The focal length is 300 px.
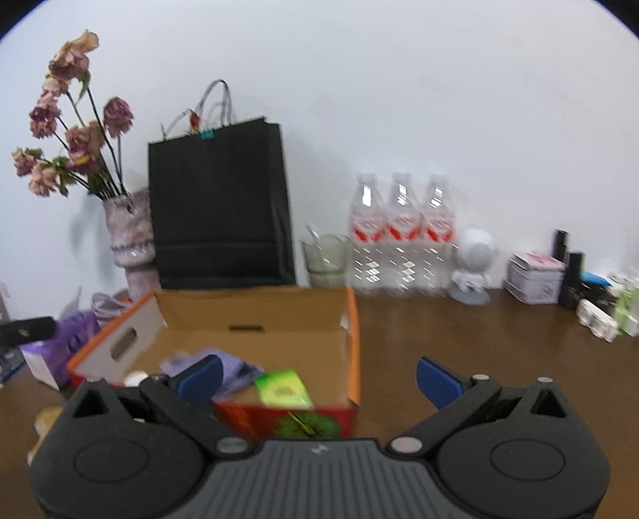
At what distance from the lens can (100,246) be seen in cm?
65.6

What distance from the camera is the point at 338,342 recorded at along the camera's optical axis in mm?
412

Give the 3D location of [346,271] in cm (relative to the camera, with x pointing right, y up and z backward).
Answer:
(4.7, 3.0, -53.6)

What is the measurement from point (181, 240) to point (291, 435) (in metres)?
0.40

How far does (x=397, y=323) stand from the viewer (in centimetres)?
45.3

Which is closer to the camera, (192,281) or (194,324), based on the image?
(194,324)

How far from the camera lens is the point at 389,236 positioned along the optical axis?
49.4cm

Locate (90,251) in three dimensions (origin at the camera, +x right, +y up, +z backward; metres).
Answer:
(-0.673, 0.106, -0.669)

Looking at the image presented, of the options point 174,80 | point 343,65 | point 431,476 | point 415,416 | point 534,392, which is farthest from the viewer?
point 174,80

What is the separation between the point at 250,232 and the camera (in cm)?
46.1

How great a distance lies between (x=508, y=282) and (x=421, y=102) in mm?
394

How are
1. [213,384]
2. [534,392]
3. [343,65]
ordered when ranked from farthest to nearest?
[343,65] > [213,384] > [534,392]

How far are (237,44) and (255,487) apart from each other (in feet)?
2.17

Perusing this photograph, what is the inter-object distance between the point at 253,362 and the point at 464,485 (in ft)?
1.20

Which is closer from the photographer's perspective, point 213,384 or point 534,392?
point 534,392

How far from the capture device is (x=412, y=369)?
349 mm

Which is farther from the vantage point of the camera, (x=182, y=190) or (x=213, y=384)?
(x=182, y=190)

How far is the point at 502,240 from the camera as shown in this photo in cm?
51.2

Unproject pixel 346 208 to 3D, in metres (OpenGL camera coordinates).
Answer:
(0.048, 0.149, -0.539)

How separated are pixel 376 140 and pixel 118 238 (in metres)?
0.53

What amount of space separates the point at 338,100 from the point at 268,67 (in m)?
0.15

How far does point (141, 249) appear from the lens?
51.4 cm

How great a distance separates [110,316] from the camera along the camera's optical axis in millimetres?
504
